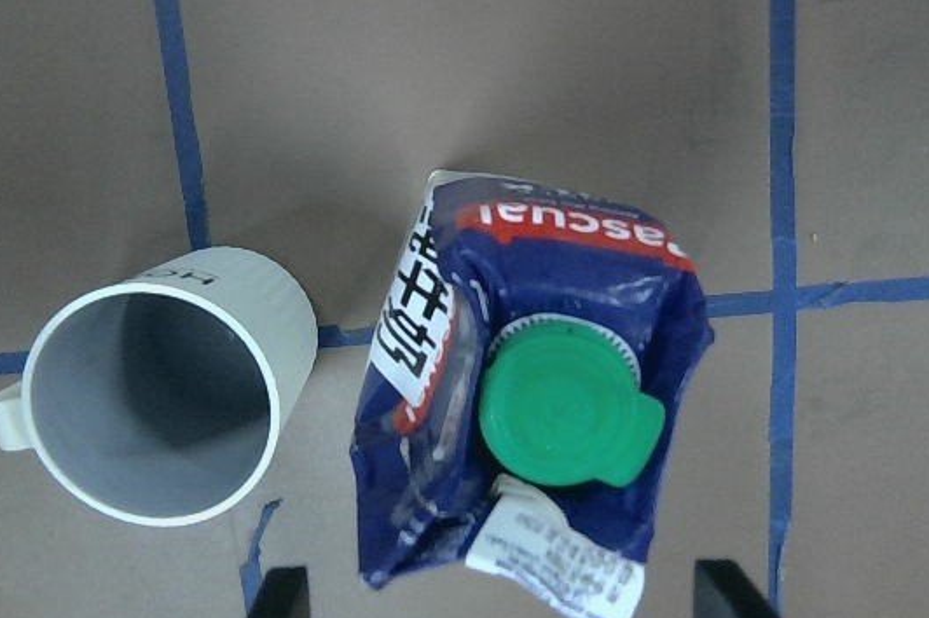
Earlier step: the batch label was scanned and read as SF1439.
**Question:** How far left/right must the TCP travel to sit in line with the cup near (156, 391), in mm? A rough figure will do. Reply in plain English.
**Answer:** For the cup near (156, 391): 133 millimetres left.

**Question:** how far forward must the claw go to be level with the cup near (156, 391)
I need it in mm. A rough figure will do. Reply in plain English.
**Answer:** Looks like 188 millimetres.

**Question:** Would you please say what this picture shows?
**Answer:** The picture shows a white mug beside a blue package with a green cap on a brownish surface marked with blue tape.

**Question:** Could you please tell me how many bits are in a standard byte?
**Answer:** Eight bits

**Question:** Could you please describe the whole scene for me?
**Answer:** A white mug and a blue carton-like package with a green cap sit next to each other on a brownish surface. Strips of blue tape form lines across the surface. Two dark gripper tips are visible along the bottom edge.

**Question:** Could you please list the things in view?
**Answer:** White mug, blue package with green cap, blue tape, gripper tips

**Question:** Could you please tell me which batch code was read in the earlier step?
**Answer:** The batch code was SF1439.

